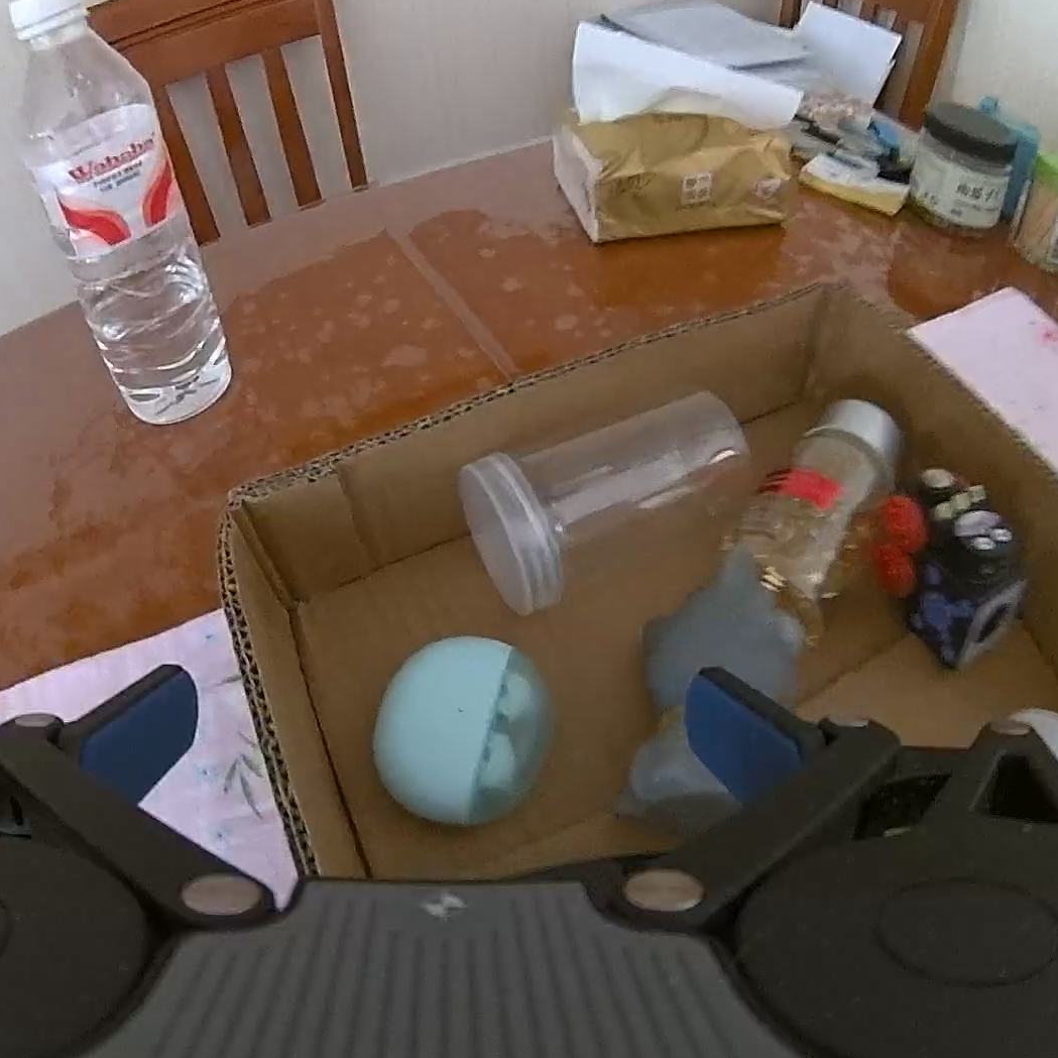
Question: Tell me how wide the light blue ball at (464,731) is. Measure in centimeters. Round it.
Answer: 5 centimeters

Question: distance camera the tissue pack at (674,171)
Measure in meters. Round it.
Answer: 0.38 meters

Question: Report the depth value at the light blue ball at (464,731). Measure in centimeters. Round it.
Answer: 20 centimeters

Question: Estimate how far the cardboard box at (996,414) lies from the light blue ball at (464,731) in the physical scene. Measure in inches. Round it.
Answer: 8 inches

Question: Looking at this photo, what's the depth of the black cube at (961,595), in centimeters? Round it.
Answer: 19 centimeters

